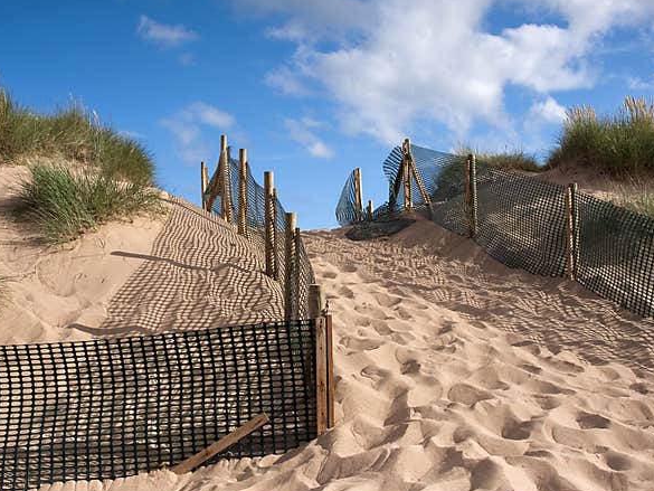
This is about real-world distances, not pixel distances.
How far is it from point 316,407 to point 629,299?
521 cm

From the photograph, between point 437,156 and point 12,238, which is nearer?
point 12,238

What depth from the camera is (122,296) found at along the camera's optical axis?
742 cm

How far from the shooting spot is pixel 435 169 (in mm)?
14889

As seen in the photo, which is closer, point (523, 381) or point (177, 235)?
point (523, 381)

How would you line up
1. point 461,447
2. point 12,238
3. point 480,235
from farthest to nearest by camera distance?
1. point 480,235
2. point 12,238
3. point 461,447

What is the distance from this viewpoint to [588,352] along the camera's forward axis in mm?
6930

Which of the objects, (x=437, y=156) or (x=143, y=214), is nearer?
(x=143, y=214)

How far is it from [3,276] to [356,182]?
38.1 ft

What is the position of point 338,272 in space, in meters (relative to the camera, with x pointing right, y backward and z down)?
(0.16, -10.13, 0.39)

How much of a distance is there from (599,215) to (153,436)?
7111mm

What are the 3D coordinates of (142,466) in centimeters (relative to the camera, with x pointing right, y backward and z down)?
(-125, -462, 150)

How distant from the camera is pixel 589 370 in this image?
6.39m

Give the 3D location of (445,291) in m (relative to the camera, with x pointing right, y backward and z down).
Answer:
(1.56, -9.33, 0.61)

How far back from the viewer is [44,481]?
4.45m

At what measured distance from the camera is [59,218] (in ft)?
27.2

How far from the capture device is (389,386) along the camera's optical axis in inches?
218

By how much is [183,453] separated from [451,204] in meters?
8.88

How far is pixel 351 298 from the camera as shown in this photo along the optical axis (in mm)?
8404

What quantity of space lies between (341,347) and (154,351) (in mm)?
2033

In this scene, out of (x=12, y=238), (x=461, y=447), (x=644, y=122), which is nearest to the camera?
(x=461, y=447)

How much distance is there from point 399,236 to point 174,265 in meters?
5.55

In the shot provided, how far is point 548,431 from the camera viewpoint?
15.7 ft
